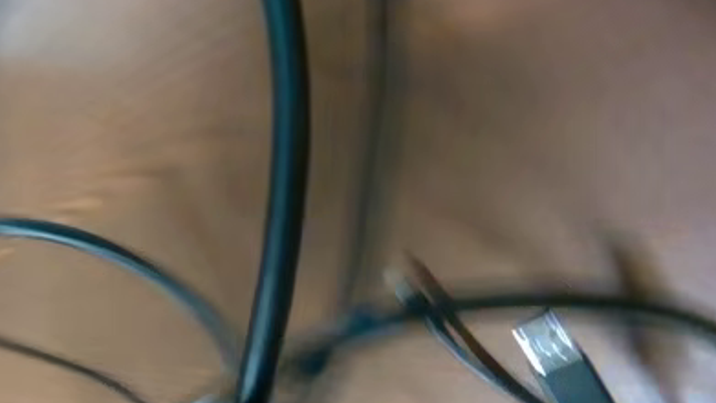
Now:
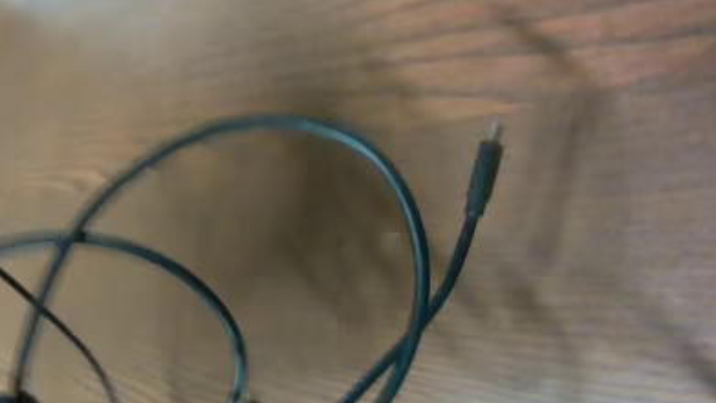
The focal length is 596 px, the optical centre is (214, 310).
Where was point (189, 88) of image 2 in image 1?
[163, 81]
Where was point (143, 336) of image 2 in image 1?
[182, 359]
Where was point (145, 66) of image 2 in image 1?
[112, 72]
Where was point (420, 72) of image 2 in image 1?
out of view
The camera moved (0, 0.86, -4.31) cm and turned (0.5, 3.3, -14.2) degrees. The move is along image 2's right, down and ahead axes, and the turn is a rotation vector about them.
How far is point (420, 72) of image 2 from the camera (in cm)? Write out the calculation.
Match in image 1: out of view, so can't triangulate
Estimated depth ≈ 28.5 cm
